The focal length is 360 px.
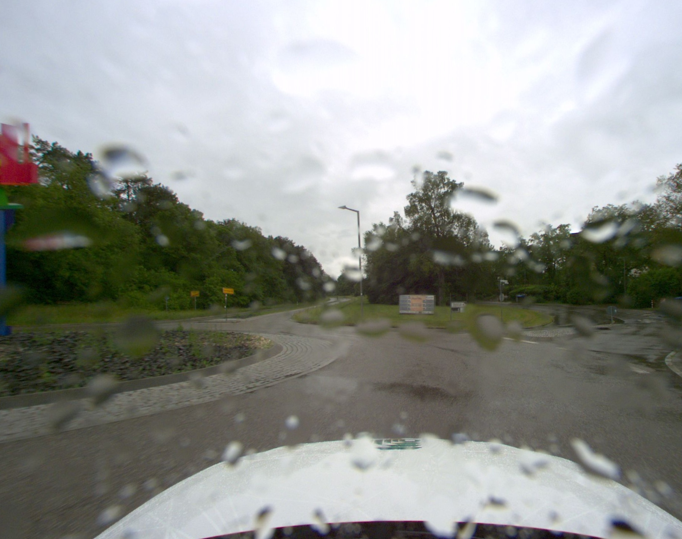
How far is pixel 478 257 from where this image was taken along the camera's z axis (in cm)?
5293

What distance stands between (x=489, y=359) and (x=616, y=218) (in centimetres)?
5444

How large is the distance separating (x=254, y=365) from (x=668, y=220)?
38.6 meters

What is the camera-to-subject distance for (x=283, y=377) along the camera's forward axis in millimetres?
7413

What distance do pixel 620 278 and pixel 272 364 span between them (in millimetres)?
58967

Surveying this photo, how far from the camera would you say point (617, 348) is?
414 inches

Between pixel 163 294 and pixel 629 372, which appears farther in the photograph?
pixel 163 294

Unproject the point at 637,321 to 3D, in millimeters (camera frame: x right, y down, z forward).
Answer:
(20412, 3465, 22041)

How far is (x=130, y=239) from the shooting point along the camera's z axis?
42226mm

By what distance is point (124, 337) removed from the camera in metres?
11.2

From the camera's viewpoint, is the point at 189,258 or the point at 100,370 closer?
the point at 100,370

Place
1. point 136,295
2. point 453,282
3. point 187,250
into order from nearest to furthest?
point 136,295
point 453,282
point 187,250

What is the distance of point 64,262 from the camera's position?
3190cm

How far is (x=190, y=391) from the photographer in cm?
640

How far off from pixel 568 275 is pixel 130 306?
6665 centimetres

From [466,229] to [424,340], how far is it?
146ft

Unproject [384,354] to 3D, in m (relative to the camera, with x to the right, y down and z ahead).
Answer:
(1.36, 2.54, 10.59)

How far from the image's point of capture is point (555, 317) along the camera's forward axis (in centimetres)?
3202

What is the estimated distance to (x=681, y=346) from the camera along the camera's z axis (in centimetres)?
956

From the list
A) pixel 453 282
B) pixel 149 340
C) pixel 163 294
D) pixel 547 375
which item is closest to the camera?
pixel 547 375

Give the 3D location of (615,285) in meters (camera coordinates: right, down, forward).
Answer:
(38.74, 2.07, 46.09)

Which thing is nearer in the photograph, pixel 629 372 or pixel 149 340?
pixel 629 372

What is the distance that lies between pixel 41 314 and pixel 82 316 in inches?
111
